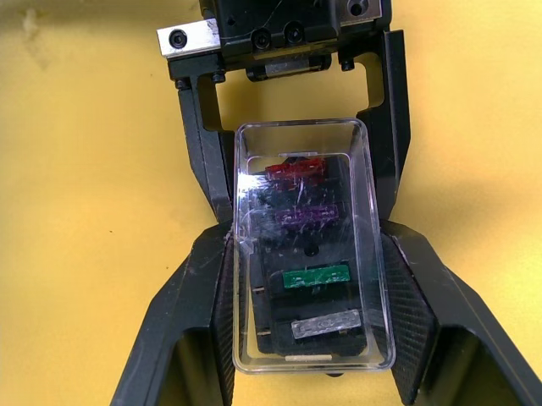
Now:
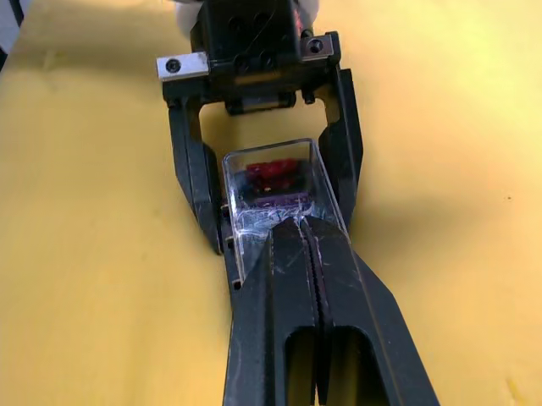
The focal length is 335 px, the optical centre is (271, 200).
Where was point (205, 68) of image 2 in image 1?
[217, 42]
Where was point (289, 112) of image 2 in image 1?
[323, 74]
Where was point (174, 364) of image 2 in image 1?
hidden
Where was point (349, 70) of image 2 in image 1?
[401, 32]
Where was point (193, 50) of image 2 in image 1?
[202, 13]
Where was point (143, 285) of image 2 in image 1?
hidden
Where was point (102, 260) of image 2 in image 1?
[128, 267]
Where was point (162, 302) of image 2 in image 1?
hidden
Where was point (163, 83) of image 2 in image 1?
[169, 59]
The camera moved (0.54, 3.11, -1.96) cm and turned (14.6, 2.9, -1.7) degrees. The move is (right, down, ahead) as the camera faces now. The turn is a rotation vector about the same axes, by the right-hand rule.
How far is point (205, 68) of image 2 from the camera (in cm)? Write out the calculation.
Same point in image 1: (217, 42)
Lens distortion: small
Without the rotation = (217, 42) rotated by (-14.6, -2.9, 1.7) degrees = (208, 135)
Parallax in y = 135 - 68 = 67 px
Pixels from centre = 135 - 200 = -65 px
Depth = (focal length * move down - pixels from centre * move ahead) / parallax = (335 * 3.11 - (-65) * (-1.96)) / 67 = (1041.85 - 127.4) / 67 = 914.45 / 67 = 13.6 cm
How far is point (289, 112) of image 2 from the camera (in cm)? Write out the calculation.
Same point in image 1: (323, 74)
Lens distortion: small
Without the rotation = (323, 74) rotated by (-14.6, -2.9, 1.7) degrees = (305, 166)
Parallax in y = 166 - 112 = 54 px
Pixels from centre = 166 - 200 = -34 px
Depth = (focal length * move down - pixels from centre * move ahead) / parallax = (335 * 3.11 - (-34) * (-1.96)) / 54 = (1041.85 - 66.64) / 54 = 975.21 / 54 = 18.1 cm
